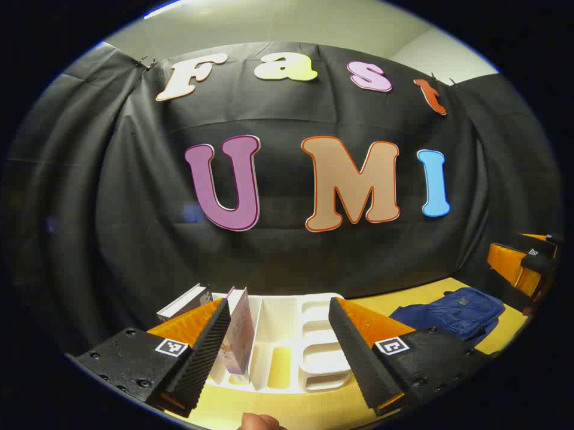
(1) I want to know how far the pale book at (x=241, y=337) is from the camera. (in centimetres) Leave out the unit.
Solution: 27.4
(2) Which lies at the greater depth: the surface at (x=375, y=260) or the white bookshelf at (x=287, y=343)?
Solution: surface at (x=375, y=260)
(3) Please determine how far apart the pale book at (x=241, y=337) and the surface at (x=129, y=212) are. (in centimetres) Leave out the unit.
Solution: 56.2
(4) Tell me if the surface at (x=306, y=321) is farther away than the surface at (x=383, y=165).
Solution: no
(5) Which object, the surface at (x=158, y=333) or the surface at (x=350, y=216), has more distance to the camera?
Solution: surface at (x=350, y=216)
(6) Quick one: depth of the surface at (x=181, y=141), in centimetres? Leave out the unit.
Solution: 55.6
(7) From the camera, how far is the surface at (x=129, y=212), in centimetres? Leave out the unit.
Solution: 48.5
(8) Not the pixel distance, the real one: how far is the white bookshelf at (x=287, y=343) from the surface at (x=181, y=141), in centimetres? Leave out the unit.
Solution: 78.4
